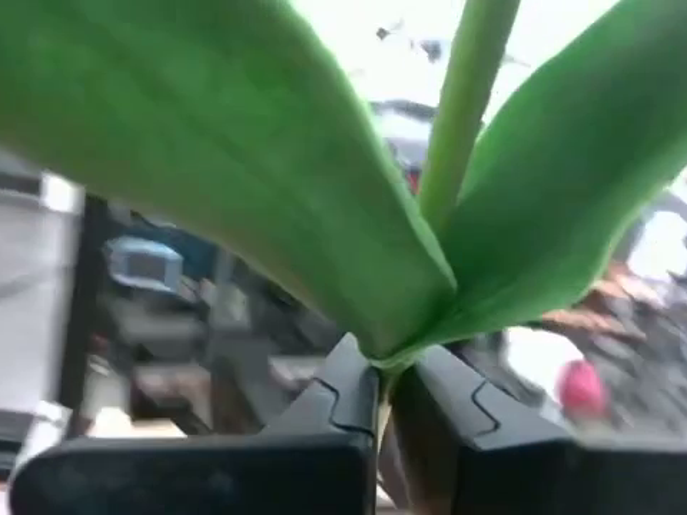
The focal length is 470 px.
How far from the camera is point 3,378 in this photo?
2.217 meters

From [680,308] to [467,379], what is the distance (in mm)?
3945

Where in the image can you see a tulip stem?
(465, 87)

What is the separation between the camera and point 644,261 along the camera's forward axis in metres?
3.148

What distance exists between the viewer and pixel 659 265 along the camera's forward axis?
10.259ft

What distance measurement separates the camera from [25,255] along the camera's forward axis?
3.899 meters

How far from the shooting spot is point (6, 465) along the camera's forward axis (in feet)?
1.755

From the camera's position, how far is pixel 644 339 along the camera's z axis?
339.8 cm

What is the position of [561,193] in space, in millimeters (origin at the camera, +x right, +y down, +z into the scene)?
(36, -10, 76)

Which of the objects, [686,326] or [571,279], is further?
[686,326]

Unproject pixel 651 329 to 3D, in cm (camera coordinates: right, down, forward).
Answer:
(225.7, 52.9, 337.9)

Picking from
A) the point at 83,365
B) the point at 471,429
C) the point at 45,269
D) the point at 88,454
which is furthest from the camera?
the point at 45,269

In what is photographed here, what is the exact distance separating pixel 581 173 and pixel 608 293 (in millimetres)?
3993

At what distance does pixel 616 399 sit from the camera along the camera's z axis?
3514mm

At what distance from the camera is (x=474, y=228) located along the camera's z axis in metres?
0.080

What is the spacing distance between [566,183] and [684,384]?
4.284 metres

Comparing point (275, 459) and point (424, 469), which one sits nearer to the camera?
point (275, 459)
